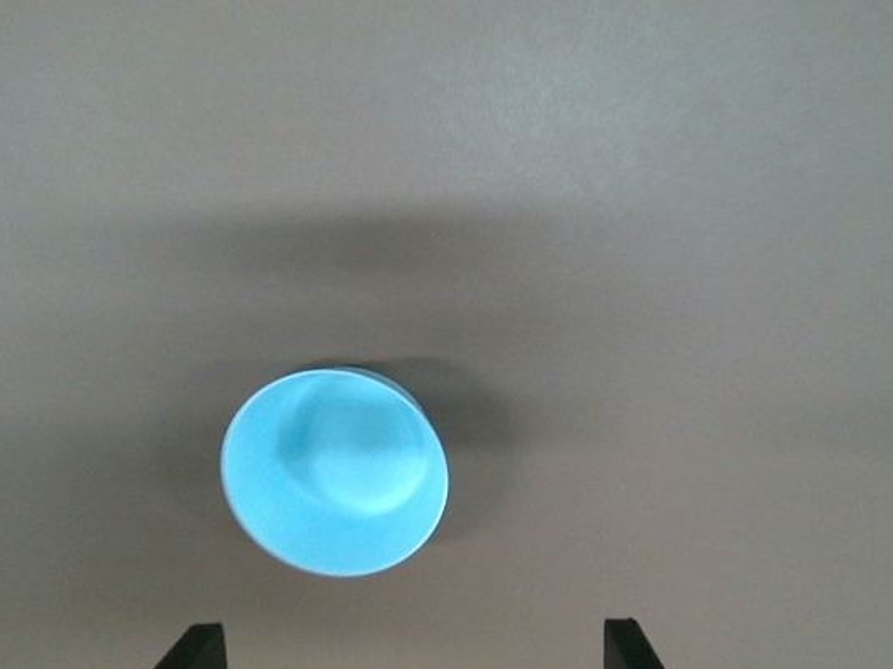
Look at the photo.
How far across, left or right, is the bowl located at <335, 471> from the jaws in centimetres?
left: 6.0 centimeters
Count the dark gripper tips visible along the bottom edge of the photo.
There are two dark gripper tips.
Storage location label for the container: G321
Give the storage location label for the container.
G321
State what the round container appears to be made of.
It appears to be made of plastic.
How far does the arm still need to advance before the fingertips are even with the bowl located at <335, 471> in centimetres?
22.1 centimeters
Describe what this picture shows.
An empty light blue round container, like a bowl or cup, sits on a plain grey surface, with two dark gripper tips at the bottom edge.
